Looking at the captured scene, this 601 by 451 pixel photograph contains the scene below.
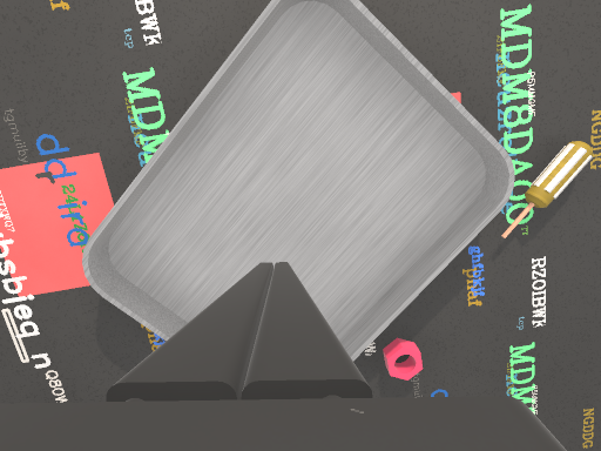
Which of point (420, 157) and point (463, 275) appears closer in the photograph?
point (420, 157)

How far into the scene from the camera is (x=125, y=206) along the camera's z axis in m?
0.23

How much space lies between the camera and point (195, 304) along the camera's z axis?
0.892ft

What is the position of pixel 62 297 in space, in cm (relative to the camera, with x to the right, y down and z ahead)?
(-17.5, 5.3, 26.9)

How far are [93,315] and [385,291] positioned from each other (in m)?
0.22

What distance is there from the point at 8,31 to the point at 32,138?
0.211 ft

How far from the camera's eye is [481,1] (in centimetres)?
23.5

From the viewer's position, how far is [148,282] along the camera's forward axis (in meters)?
0.27

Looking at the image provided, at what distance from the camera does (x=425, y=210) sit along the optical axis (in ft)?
0.86

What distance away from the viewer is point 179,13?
0.23 m

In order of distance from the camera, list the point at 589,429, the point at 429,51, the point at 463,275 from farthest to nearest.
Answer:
1. the point at 589,429
2. the point at 463,275
3. the point at 429,51

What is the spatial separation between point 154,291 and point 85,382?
9.8 centimetres

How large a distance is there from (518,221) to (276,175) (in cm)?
17.4

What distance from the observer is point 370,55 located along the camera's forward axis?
0.24 m

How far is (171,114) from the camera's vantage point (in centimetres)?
24.3

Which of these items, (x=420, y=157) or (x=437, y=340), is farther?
(x=437, y=340)

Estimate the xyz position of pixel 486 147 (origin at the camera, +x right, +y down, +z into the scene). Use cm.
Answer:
(12.0, -5.0, 23.6)
